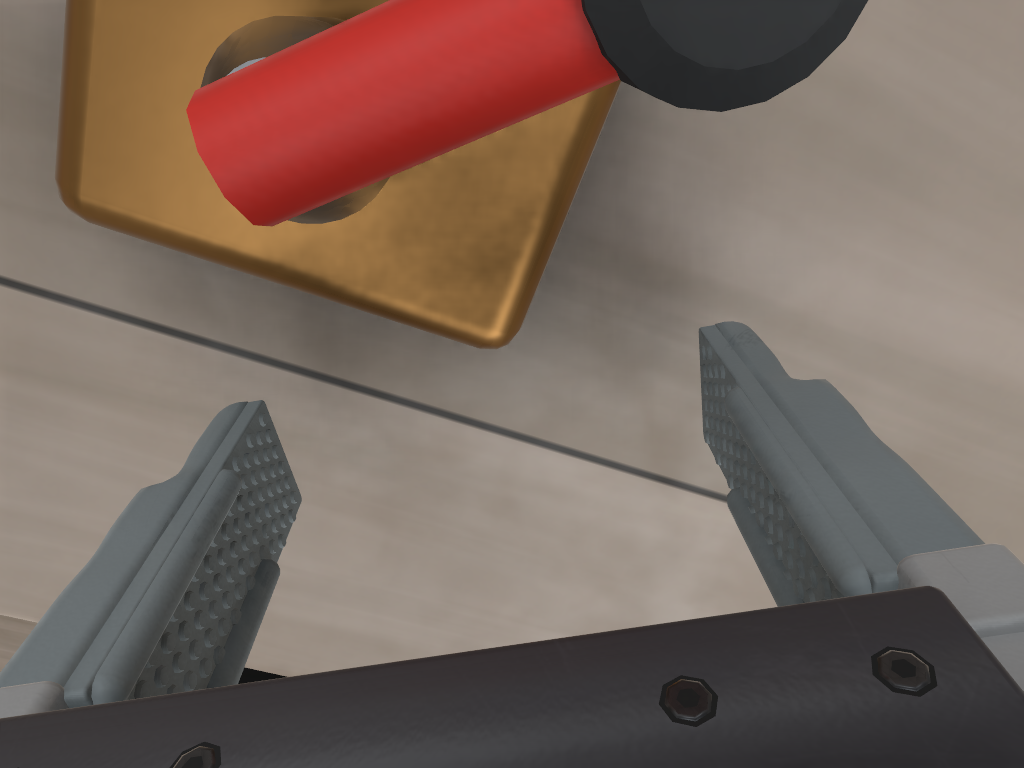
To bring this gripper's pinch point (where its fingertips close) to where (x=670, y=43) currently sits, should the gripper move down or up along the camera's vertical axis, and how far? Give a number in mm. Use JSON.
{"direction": "up", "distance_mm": 38}

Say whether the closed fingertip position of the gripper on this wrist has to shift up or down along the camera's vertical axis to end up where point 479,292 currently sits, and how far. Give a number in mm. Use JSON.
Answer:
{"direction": "up", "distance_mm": 27}

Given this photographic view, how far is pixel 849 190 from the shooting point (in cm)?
16.1

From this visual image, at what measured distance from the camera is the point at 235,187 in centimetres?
7.2

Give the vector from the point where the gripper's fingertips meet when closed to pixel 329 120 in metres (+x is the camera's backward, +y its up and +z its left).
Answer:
(0.084, 0.034, 0.013)

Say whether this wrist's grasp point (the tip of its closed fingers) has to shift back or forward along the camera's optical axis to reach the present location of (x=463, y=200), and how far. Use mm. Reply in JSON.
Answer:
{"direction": "back", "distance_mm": 18}

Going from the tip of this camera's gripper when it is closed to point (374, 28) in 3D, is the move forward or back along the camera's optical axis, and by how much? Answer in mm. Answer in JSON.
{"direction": "back", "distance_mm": 86}

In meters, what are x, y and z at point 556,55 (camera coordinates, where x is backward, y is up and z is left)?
(-0.067, 0.032, -0.004)

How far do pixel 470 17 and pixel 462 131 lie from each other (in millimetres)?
11

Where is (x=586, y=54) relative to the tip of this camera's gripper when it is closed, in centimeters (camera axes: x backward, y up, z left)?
(8.6, 4.0, -1.3)

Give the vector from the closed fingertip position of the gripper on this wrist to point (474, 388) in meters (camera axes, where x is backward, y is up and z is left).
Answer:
(-0.030, 0.006, 0.005)

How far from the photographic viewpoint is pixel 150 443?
18.8 centimetres

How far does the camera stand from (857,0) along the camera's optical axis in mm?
62

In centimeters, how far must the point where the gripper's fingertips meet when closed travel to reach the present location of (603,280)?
4.7

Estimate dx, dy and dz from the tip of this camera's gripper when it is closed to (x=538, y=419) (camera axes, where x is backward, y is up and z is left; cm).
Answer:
(-3.5, -0.2, -1.2)

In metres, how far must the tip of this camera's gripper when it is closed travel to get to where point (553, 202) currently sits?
0.049

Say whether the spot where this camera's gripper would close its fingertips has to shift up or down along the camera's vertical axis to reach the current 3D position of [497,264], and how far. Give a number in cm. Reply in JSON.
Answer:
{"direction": "up", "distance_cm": 3.2}

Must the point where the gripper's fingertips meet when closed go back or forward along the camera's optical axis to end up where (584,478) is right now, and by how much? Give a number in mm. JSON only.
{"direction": "forward", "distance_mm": 45}

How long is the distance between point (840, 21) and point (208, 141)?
6.2cm
